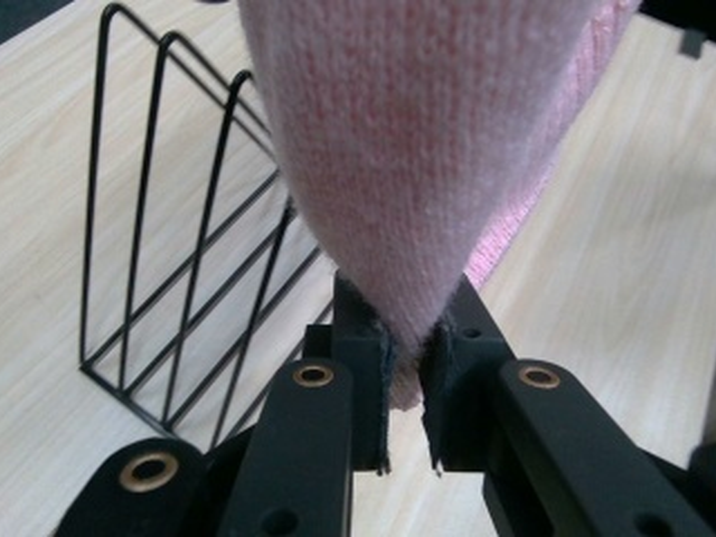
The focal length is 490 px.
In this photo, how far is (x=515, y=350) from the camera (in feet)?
1.03

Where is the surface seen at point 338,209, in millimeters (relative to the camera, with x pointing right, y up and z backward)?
(-3, 9, -77)

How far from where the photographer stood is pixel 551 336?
12.73 inches

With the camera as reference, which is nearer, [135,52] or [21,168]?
[21,168]

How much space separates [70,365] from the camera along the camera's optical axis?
0.28 metres

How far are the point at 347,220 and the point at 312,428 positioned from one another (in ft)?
0.11

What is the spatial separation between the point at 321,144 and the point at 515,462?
0.06 metres

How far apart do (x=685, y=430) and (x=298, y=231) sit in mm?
280

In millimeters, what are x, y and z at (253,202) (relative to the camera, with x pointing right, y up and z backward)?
(-76, 48, -353)

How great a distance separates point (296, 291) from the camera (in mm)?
320

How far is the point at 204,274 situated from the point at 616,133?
0.37 meters

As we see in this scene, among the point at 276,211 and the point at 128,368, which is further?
the point at 276,211

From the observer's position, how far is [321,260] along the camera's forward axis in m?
0.34

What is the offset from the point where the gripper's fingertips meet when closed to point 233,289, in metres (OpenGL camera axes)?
(-0.091, -0.007, -0.204)

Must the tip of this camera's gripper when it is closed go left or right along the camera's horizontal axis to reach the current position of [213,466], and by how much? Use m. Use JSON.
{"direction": "left", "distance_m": 0.028}

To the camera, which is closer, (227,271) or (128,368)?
(128,368)

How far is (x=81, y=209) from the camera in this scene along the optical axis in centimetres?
33.4

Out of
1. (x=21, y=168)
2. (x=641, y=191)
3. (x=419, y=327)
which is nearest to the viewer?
(x=419, y=327)

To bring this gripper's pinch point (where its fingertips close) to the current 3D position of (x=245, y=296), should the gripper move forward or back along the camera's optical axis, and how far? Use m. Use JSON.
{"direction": "forward", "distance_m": 0.202}

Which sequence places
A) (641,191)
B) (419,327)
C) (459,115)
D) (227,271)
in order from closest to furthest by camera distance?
(459,115) → (419,327) → (227,271) → (641,191)

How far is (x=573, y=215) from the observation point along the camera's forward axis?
1.239ft

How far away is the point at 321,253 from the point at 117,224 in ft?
0.47

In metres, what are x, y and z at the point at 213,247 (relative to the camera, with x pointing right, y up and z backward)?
(-0.099, 0.015, -0.330)

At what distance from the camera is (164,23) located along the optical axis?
0.45 meters

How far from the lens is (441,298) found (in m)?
0.09

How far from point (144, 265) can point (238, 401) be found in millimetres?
113

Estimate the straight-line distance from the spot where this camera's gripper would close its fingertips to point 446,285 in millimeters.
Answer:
28
